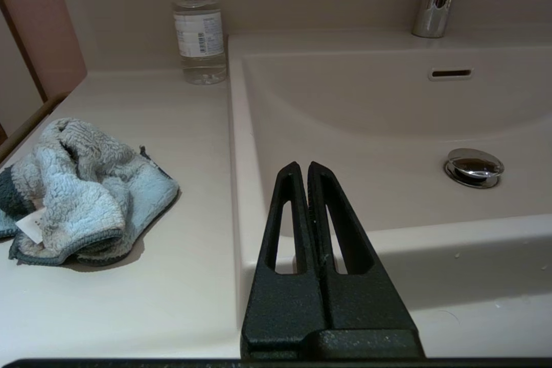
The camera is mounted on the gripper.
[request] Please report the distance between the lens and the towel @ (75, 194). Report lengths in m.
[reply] 0.209m, roughly.
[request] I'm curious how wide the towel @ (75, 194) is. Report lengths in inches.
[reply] It's about 4.4in across.
